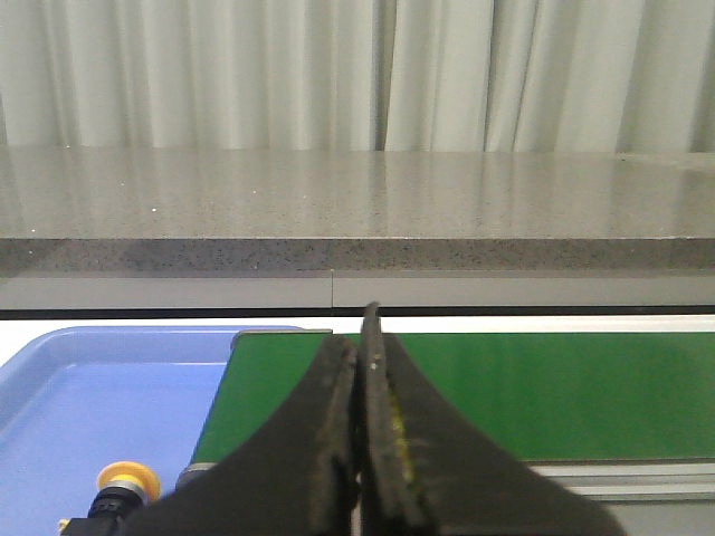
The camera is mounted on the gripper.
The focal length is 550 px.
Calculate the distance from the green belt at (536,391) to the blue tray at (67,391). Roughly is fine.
39 centimetres
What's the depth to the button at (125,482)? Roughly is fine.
33 centimetres
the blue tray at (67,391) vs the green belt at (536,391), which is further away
The blue tray
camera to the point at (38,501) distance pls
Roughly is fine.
36 centimetres
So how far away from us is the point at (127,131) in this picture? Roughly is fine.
117 centimetres
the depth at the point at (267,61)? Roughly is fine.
111 centimetres
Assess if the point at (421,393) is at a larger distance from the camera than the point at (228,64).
Nope
